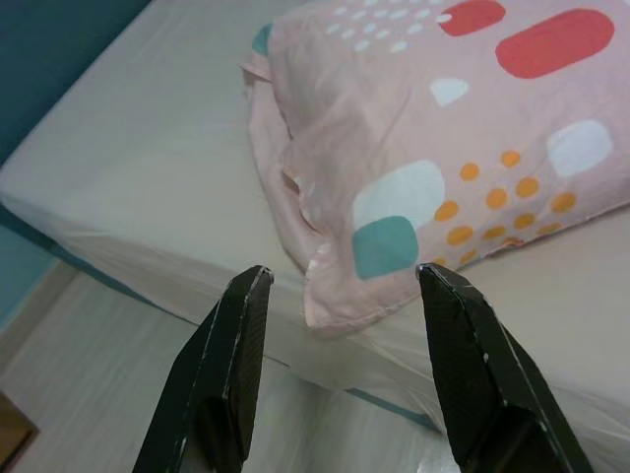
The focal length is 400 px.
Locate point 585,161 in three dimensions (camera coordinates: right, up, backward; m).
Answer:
(0.176, 0.050, -0.265)

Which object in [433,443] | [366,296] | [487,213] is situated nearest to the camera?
[487,213]

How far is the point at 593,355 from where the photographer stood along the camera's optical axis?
30.6cm

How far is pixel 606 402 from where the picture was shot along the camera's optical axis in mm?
295

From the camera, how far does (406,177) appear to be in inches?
11.22

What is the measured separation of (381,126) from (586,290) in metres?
0.214

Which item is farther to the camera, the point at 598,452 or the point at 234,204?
the point at 234,204

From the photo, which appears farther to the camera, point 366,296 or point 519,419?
point 366,296

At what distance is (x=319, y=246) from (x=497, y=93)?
7.18 inches

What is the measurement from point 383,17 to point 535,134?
18.0 cm

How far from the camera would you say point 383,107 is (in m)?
0.306

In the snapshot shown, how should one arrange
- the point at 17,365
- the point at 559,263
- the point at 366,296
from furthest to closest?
the point at 17,365, the point at 559,263, the point at 366,296

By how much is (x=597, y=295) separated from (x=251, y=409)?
1.106 feet

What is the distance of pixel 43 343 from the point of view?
955 millimetres

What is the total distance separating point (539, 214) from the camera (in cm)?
27.7

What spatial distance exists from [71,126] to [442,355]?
82.4 cm

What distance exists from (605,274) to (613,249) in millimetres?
24

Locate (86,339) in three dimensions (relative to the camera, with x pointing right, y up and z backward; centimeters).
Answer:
(-55.2, -24.3, -94.0)

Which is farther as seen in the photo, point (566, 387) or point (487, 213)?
point (566, 387)

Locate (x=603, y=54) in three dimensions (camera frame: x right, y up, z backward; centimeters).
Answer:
(19.3, 12.4, -27.2)

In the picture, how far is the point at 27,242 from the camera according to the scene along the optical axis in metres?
0.886

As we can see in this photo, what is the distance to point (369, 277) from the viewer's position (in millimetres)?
295

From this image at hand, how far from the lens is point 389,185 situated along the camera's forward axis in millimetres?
290
